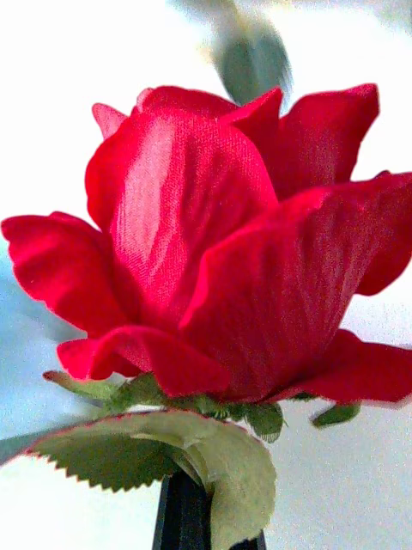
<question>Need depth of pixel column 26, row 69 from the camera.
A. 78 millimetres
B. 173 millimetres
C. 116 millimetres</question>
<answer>B. 173 millimetres</answer>
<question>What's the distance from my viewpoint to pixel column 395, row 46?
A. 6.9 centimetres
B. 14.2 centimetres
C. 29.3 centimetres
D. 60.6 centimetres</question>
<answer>B. 14.2 centimetres</answer>
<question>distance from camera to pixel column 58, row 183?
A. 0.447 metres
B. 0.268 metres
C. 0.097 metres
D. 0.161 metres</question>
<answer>D. 0.161 metres</answer>
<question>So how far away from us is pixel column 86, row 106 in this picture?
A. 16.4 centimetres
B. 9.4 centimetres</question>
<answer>A. 16.4 centimetres</answer>
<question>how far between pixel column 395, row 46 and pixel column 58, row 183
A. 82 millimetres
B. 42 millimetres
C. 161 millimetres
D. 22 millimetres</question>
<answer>C. 161 millimetres</answer>
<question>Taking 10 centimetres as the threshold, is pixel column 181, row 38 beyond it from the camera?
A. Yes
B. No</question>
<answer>A. Yes</answer>
